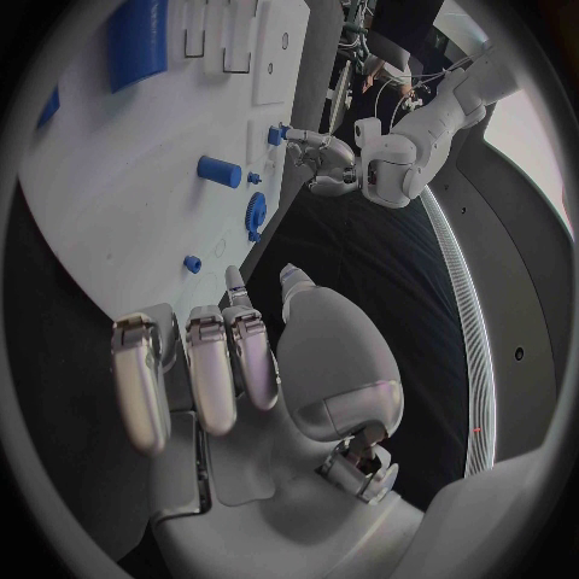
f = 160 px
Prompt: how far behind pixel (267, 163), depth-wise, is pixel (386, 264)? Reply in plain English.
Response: The extra depth of pixel (386, 264) over pixel (267, 163) is 79.1 centimetres.

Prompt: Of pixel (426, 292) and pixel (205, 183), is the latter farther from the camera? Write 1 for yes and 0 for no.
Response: 0

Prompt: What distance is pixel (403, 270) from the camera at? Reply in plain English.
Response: Along the camera's viewing axis, pixel (403, 270) is 107.9 centimetres out.

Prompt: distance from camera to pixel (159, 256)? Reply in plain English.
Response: In this image, the depth of pixel (159, 256) is roughly 10.8 centimetres.

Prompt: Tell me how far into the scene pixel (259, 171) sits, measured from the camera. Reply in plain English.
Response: The distance from the camera to pixel (259, 171) comes out to 24.7 centimetres.

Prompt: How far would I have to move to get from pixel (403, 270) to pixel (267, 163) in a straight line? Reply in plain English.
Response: Measured in 3D, the distance from pixel (403, 270) to pixel (267, 163) is 127.3 centimetres.

